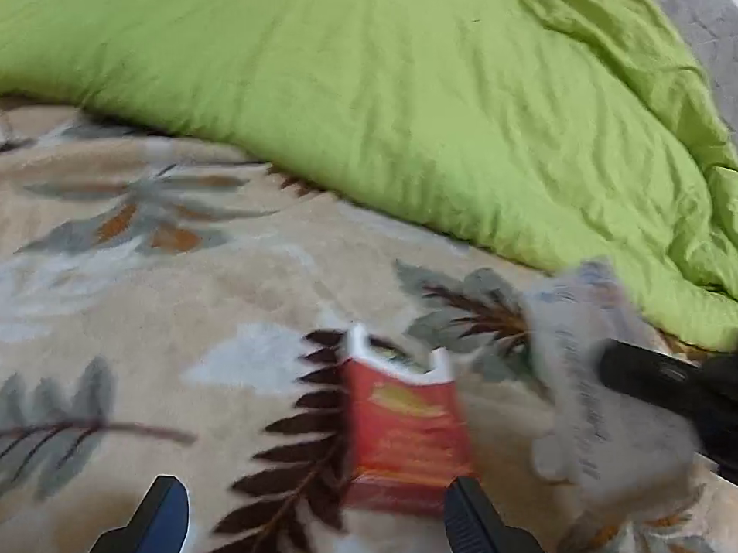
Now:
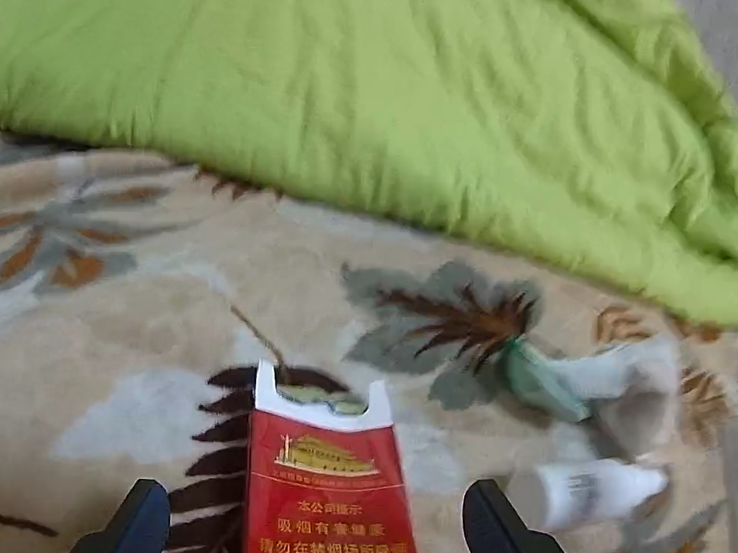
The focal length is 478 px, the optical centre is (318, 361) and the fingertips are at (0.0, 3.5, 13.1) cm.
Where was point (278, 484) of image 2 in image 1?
[372, 416]
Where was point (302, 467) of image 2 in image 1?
[389, 406]
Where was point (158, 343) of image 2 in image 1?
[268, 301]
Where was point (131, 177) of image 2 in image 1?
[210, 166]
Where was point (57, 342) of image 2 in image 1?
[187, 287]
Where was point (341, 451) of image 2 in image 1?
[416, 397]
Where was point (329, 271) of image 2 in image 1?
[385, 265]
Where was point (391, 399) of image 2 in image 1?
[447, 365]
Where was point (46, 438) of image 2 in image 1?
[181, 365]
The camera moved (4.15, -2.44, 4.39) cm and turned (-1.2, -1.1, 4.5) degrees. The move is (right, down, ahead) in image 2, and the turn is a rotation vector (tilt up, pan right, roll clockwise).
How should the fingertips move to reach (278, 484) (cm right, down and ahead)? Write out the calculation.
Match in image 1: (372, 416)
Lens distortion: small
With the camera's turn undone = (372, 416) rotated by (1.2, 1.1, -4.5) degrees = (385, 401)
Disparity in x = 385 - 278 = 107 px
Pixels from centre = 385 - 318 = 67 px
Depth = (focal length * move right - pixels from centre * move ahead) / disparity = (478 * 4.15 - 67 * 4.39) / 107 = (1983.7 - 294.13) / 107 = 1689.57 / 107 = 15.8 cm
Right of the camera = (x - centre x) * depth / focal length = (278 - 318) * 15.8 / 478 = -1.3 cm
Down from the camera = (y - centre y) * depth / focal length = (484 - 361) * 15.8 / 478 = 4.1 cm
Offset = (right, down, depth) - fingertips = (-1.3, 4.1, 15.8) - (0.0, 3.5, 13.1) = (-1.3, 0.6, 2.7) cm
Is that point where the fingertips would close? no
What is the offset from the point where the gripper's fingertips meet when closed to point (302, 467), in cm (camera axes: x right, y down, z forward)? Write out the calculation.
Match in image 1: (389, 406)
Lens distortion: small
With the camera's turn undone = (389, 406) rotated by (1.2, 1.1, -4.5) degrees = (401, 390)
Disparity in x = 401 - 302 = 99 px
Pixels from centre = 401 - 318 = 83 px
Depth = (focal length * move right - pixels from centre * move ahead) / disparity = (478 * 4.15 - 83 * 4.39) / 99 = (1983.7 - 364.37) / 99 = 1619.33 / 99 = 16.4 cm
Right of the camera = (x - centre x) * depth / focal length = (302 - 318) * 16.4 / 478 = -0.5 cm
Down from the camera = (y - centre y) * depth / focal length = (467 - 361) * 16.4 / 478 = 3.6 cm
Offset = (right, down, depth) - fingertips = (-0.5, 3.6, 16.4) - (0.0, 3.5, 13.1) = (-0.5, 0.1, 3.3) cm
Is that point where the fingertips would close? no
